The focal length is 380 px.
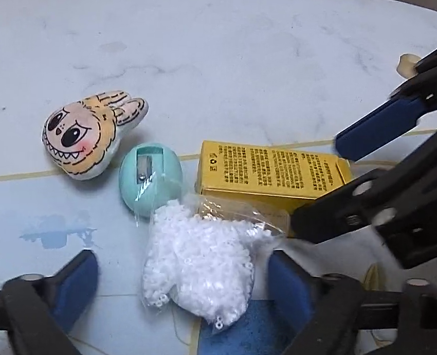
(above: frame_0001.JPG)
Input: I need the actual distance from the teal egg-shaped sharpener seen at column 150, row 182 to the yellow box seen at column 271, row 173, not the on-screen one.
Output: 56 millimeters
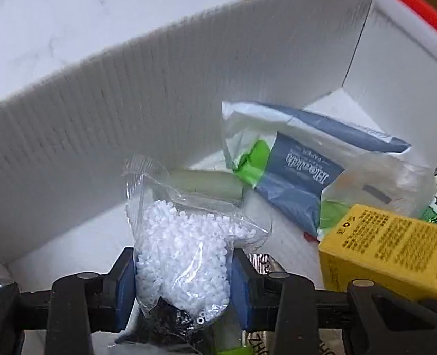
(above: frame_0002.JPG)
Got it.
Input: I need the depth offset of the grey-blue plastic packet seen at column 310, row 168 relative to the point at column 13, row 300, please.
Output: 114 millimeters
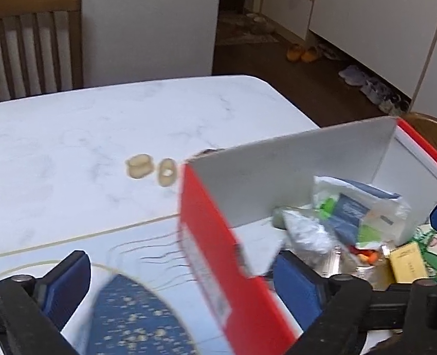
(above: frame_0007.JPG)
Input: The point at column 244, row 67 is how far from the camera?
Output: 2421 millimeters
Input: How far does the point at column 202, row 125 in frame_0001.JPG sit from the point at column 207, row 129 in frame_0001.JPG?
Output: 4 millimeters
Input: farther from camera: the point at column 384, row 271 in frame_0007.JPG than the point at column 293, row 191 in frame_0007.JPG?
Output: No
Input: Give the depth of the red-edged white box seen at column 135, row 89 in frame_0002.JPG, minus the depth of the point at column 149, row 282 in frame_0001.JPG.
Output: 27 millimeters
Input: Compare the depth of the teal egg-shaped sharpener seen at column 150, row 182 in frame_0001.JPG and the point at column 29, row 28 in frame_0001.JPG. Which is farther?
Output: The point at column 29, row 28 in frame_0001.JPG
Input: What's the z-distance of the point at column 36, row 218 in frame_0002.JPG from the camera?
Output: 190 millimeters
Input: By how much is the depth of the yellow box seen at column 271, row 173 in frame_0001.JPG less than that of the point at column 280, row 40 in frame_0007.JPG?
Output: 2677 millimeters
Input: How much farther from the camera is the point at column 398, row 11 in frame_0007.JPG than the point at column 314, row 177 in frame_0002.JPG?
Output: 1664 millimeters
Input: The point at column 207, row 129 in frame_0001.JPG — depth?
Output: 238 millimeters
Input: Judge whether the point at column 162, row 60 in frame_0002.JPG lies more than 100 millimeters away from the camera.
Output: Yes
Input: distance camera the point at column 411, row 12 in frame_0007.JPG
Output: 1782 millimeters
